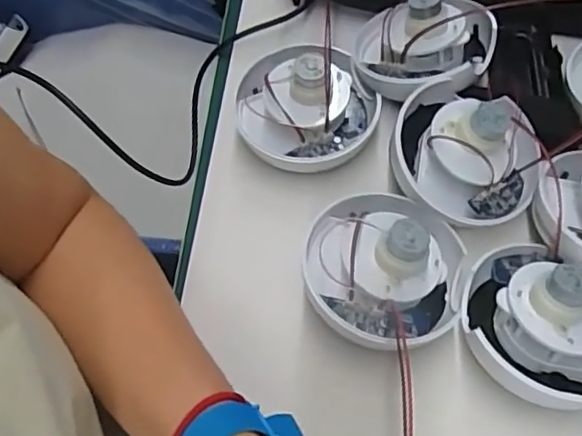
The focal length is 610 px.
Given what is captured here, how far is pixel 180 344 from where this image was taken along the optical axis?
0.344 metres

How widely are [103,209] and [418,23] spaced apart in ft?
0.864

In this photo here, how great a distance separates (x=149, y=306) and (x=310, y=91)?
0.184 metres

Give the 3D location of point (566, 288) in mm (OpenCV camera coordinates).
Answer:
(154, 40, 337)

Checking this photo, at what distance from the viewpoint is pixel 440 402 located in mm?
371

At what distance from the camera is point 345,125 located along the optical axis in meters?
0.446

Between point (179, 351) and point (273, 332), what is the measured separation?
0.099 m

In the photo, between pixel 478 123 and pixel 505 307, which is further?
pixel 478 123

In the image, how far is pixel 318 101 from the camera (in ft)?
1.413

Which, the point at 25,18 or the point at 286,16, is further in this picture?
the point at 25,18

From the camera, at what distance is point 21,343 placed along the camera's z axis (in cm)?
26.1

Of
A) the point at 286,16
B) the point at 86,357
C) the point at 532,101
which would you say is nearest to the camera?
the point at 86,357

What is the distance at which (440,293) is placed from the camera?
40.7 cm

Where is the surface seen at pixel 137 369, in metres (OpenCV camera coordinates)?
(-0.082, 0.081, 0.324)

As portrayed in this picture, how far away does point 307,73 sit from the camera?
0.419 m

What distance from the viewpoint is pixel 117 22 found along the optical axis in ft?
2.802

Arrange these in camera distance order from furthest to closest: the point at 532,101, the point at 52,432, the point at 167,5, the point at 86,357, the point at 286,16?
1. the point at 167,5
2. the point at 286,16
3. the point at 532,101
4. the point at 86,357
5. the point at 52,432

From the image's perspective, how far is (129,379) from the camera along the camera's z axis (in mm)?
323

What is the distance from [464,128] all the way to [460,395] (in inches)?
6.85

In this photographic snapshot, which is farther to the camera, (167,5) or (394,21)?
(167,5)

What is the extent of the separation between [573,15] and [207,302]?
14.57 inches

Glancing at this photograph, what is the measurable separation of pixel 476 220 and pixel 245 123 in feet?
0.567

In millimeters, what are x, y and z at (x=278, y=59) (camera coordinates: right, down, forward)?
(-10, -120, 458)
